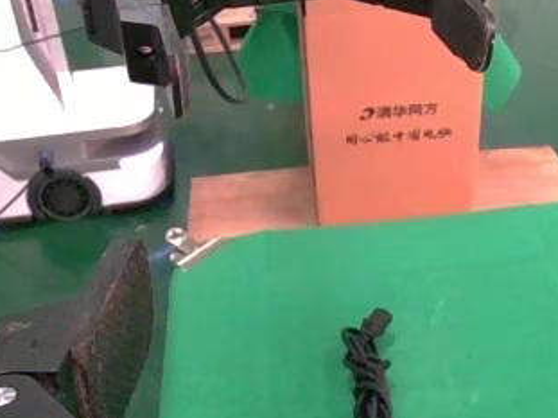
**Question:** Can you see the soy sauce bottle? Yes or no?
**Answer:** No

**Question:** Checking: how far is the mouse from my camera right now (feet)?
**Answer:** Not visible

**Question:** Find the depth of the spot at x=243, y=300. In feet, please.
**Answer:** Around 3.0 ft

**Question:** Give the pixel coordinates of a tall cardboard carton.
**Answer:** x=393, y=81

